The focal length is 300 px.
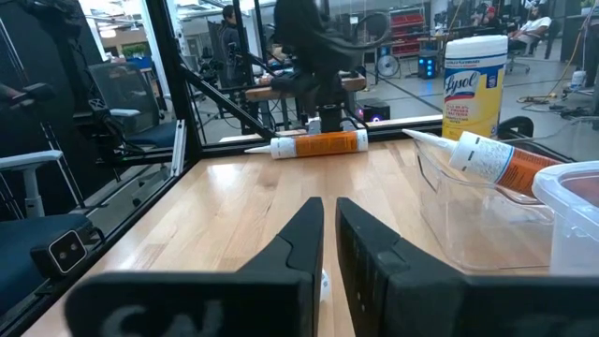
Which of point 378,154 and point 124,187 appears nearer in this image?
point 378,154

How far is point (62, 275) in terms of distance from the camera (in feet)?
1.239

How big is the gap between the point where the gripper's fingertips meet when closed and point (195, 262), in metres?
0.336

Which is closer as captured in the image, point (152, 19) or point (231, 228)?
point (231, 228)

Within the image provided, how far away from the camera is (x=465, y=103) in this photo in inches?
23.50

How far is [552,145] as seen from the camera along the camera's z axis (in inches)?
21.49

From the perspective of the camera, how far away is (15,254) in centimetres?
100.6

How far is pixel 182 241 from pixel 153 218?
116 millimetres

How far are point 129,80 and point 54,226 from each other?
6.552 feet

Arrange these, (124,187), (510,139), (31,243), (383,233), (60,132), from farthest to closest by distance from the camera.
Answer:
(124,187) → (60,132) → (31,243) → (510,139) → (383,233)

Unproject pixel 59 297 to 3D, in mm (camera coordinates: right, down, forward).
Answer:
(-295, 157, 368)

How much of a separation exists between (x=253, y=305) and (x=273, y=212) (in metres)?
0.461

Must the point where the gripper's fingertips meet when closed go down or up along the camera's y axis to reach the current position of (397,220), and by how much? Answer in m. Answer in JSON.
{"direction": "down", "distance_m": 0.053}

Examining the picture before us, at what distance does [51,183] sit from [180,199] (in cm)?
254.4

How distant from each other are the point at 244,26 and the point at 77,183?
201.4 centimetres

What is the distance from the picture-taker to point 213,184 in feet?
2.050

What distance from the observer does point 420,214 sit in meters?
0.428

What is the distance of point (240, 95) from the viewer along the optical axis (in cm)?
206.9

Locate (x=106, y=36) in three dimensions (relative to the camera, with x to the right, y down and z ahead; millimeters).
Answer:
(-2261, -1550, 3511)

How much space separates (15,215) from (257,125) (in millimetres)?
2217

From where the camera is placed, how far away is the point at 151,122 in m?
2.836

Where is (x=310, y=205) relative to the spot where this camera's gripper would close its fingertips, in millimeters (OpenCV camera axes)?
(-7, -7, -12)

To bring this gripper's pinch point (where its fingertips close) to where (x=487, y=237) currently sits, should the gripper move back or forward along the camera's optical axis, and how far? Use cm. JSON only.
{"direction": "forward", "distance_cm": 25.2}

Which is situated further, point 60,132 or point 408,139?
point 60,132

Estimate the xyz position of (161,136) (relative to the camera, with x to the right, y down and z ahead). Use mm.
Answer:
(-1096, -258, 2399)

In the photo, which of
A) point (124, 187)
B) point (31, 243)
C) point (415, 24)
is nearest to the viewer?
point (31, 243)

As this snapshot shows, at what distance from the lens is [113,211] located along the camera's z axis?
8.258 feet
